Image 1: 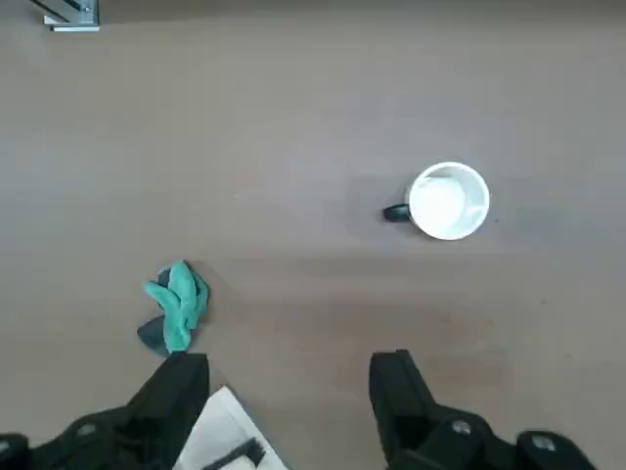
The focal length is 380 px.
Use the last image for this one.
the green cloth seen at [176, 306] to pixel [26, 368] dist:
31.7 centimetres
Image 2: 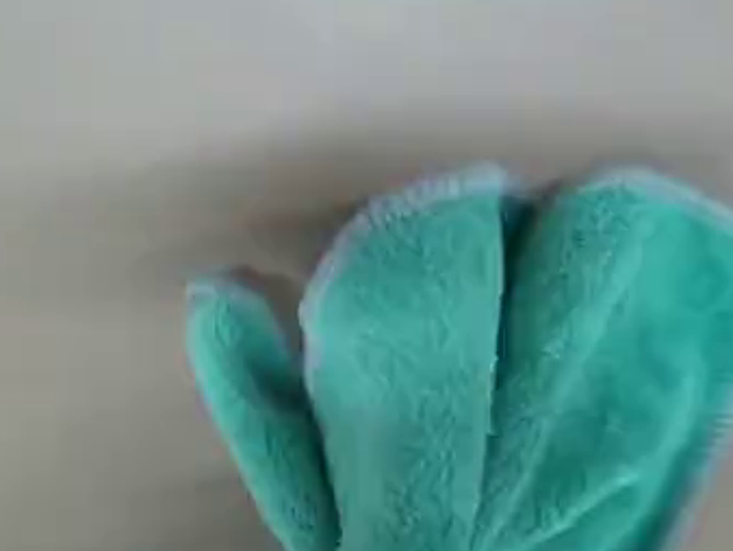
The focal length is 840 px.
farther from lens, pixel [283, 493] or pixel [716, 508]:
Pixel [716, 508]
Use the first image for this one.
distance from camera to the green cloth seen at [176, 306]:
55.4 centimetres
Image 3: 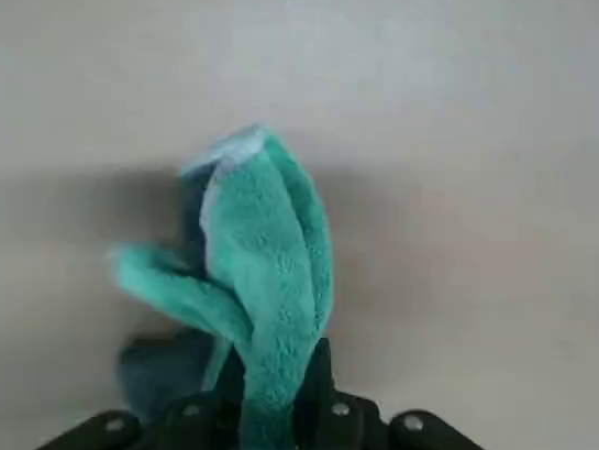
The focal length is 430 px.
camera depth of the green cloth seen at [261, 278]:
12.3 centimetres
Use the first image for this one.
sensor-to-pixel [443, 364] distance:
56.8 centimetres
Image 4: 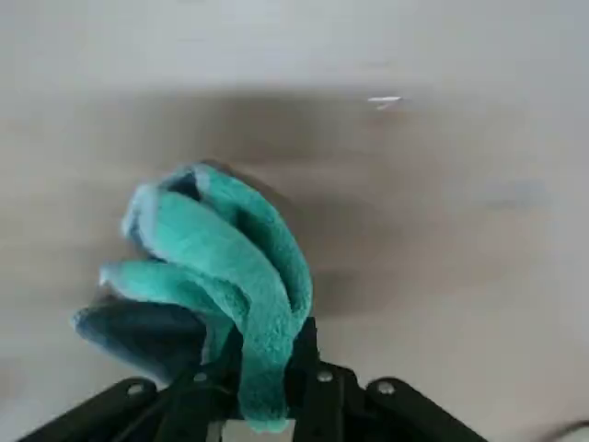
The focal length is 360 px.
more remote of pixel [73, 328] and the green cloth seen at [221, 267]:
Pixel [73, 328]
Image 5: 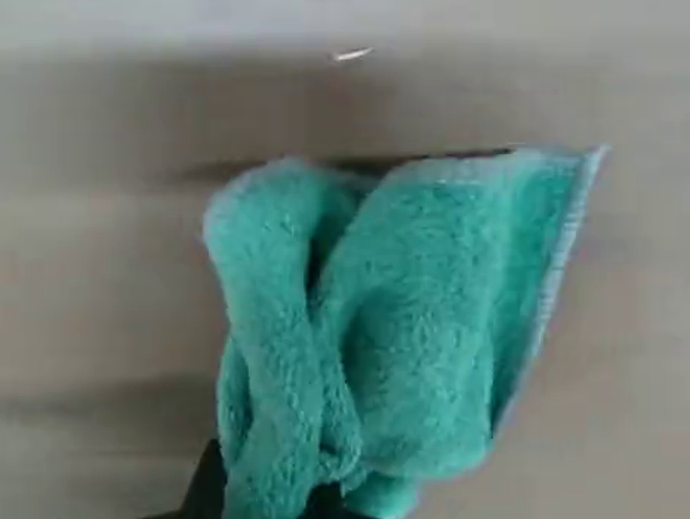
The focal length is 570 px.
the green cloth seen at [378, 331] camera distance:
13.2 centimetres
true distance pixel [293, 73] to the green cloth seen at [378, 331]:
6.5 centimetres
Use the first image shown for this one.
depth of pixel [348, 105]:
54.3 centimetres
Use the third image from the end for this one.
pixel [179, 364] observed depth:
18.9 centimetres
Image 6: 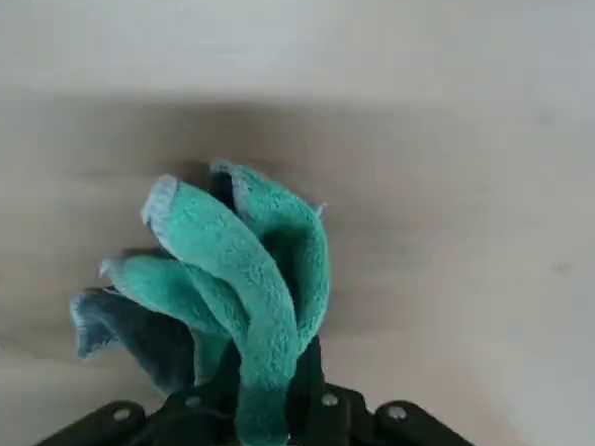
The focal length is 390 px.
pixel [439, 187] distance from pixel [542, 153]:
5.4 centimetres
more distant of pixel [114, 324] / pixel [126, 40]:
Pixel [114, 324]
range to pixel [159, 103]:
15.2 centimetres
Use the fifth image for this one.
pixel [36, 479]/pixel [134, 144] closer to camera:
Pixel [134, 144]
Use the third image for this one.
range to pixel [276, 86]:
17.4 centimetres
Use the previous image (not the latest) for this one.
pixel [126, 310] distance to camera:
15.9 centimetres
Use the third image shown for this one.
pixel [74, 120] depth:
17.2 centimetres
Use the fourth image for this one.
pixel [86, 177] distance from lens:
16.5 centimetres
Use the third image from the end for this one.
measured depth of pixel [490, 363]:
23.8 centimetres
